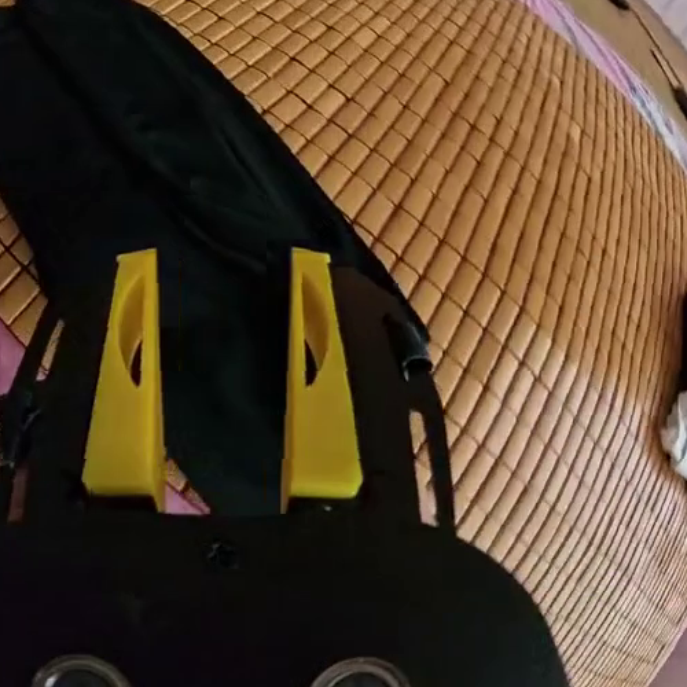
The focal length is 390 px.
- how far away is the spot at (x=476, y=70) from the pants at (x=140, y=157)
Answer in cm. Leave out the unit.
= 41.0
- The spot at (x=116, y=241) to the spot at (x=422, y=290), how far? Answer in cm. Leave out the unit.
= 24.0
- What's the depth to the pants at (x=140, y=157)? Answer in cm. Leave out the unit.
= 23.6
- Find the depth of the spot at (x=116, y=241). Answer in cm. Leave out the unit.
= 22.9
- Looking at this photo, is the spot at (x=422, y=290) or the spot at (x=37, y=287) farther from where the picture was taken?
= spot at (x=422, y=290)
